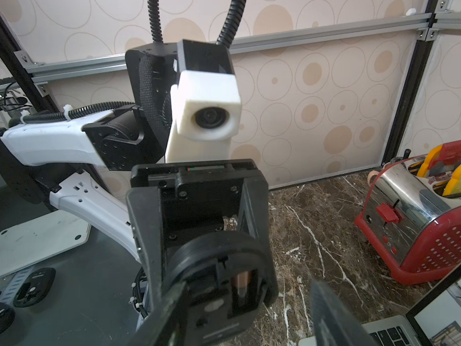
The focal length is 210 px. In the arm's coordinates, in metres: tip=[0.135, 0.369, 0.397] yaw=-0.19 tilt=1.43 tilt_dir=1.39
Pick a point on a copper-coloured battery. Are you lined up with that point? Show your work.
Copper-coloured battery: pixel (239, 281)
Going straight down, the gripper lands: below the image
Offset right in the image: about -0.007 m
Offset up in the image: about 0.013 m
Image right, in the arm's axes = (cos(yaw), sin(yaw)) = (cos(-0.19), sin(-0.19)) = (0.982, -0.189)
Image up, in the arm's axes = (-sin(yaw), cos(yaw)) = (0.189, 0.982)
Move = offset right * image right + offset up * image up = -0.007 * (0.982, -0.189) + 0.013 * (0.189, 0.982) = (-0.004, 0.014) m
New position = tip + move = (0.135, 0.369) + (-0.004, 0.014) = (0.131, 0.383) m
Distance to move = sqrt((-0.004)^2 + 0.014^2) = 0.015 m
Lined up (within 0.02 m)? 0.015 < 0.02, so yes
